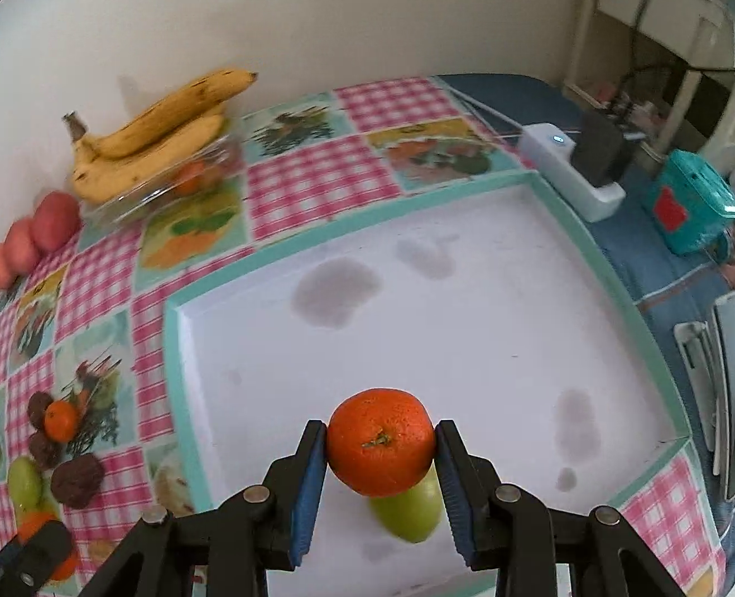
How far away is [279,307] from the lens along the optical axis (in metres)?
0.228

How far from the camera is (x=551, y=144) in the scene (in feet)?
0.896

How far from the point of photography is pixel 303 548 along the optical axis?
0.223 feet

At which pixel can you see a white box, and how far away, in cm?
[565, 168], 25.9 cm

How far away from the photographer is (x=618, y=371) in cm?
18.5

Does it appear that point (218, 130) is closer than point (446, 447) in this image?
No

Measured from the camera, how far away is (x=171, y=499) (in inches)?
6.76

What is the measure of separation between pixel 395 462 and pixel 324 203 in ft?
0.717

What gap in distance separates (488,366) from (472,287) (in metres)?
0.056

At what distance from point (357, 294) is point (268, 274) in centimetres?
6.9

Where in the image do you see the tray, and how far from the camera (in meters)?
(435,316), 0.215 meters

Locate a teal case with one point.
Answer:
[695,207]

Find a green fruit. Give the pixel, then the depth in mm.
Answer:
(413, 509), 138 mm

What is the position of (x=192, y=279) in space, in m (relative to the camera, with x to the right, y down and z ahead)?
(-0.138, -0.019, 0.247)

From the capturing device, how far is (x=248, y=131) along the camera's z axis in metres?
0.364

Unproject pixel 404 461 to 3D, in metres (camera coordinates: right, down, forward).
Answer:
(0.012, 0.051, 0.099)

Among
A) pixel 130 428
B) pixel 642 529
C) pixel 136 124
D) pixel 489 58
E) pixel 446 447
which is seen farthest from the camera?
pixel 489 58

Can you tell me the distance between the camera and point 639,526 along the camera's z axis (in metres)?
0.131

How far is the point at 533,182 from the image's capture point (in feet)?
0.786

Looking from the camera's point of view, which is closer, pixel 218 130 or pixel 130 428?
pixel 130 428

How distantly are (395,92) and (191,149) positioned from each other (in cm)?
25.0
